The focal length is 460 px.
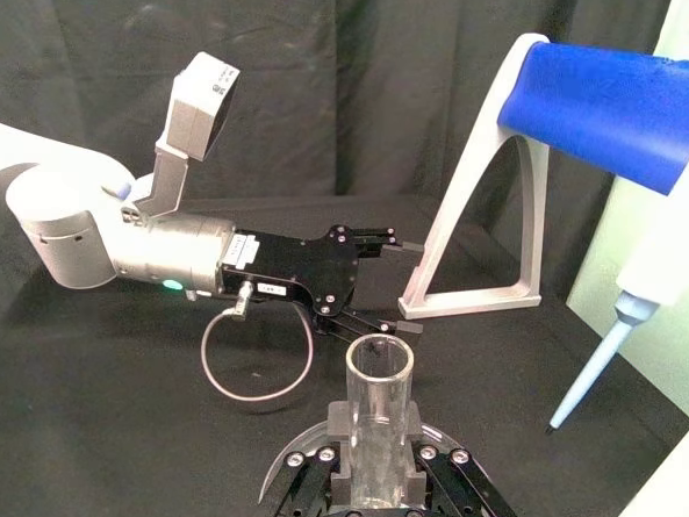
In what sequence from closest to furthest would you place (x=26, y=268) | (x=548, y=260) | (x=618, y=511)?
(x=618, y=511) < (x=26, y=268) < (x=548, y=260)

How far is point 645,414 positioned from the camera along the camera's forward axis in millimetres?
390

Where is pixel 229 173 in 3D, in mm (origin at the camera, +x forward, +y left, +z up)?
(748, 188, 139)

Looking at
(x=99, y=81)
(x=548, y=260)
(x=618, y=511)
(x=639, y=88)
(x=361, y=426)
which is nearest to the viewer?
(x=361, y=426)

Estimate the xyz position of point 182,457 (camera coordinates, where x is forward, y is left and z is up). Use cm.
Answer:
(32.1, 11.5, -14.2)

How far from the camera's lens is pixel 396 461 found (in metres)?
0.132

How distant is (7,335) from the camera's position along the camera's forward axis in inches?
16.53

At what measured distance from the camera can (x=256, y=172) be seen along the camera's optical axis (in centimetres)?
75.3

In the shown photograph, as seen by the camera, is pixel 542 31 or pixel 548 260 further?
pixel 548 260

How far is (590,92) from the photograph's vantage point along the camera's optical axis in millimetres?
314

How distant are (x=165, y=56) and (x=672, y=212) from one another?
652 mm

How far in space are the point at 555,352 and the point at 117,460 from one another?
1.309ft

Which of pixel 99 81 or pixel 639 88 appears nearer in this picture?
pixel 639 88

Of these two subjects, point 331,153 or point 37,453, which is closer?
point 37,453

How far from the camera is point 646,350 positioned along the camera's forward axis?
776mm

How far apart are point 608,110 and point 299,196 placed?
0.541 metres

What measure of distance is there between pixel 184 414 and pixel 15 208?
0.623 ft

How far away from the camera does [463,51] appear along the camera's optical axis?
0.707 meters

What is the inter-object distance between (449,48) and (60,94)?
1.900 ft

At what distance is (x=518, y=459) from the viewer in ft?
1.128

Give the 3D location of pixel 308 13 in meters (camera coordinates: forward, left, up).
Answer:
(0.644, 0.051, 0.345)

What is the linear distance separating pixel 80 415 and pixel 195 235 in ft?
0.560

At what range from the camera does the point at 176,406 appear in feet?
1.185
